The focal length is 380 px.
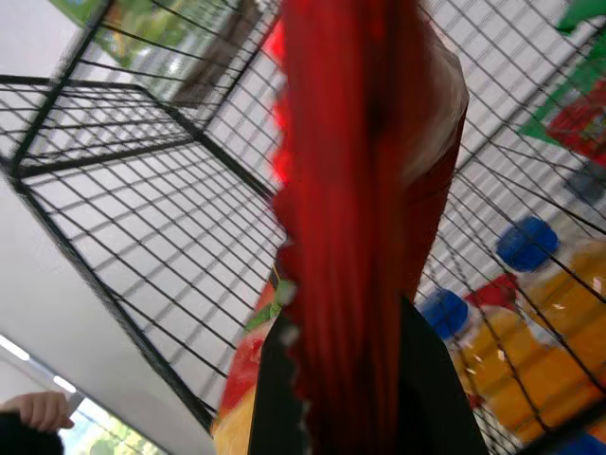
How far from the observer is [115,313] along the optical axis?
0.138m

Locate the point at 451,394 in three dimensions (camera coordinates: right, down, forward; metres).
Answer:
(0.025, 0.028, 0.063)

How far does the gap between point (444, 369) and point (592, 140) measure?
317mm

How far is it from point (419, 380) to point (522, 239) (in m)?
0.197

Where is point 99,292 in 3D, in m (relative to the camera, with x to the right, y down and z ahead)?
(-0.077, 0.024, 0.141)

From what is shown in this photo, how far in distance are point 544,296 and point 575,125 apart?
17.4cm

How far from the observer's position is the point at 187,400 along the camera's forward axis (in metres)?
0.126

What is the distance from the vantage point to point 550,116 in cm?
34.1

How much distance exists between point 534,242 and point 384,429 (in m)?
0.204

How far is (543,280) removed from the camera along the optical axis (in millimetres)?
223

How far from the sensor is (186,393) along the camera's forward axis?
0.417 ft

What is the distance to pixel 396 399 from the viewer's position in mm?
59

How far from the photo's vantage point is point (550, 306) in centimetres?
22.1

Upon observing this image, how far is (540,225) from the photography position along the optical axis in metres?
0.222

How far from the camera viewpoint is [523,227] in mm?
227

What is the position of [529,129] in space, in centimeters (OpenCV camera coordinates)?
(22.8, -10.0, 37.3)
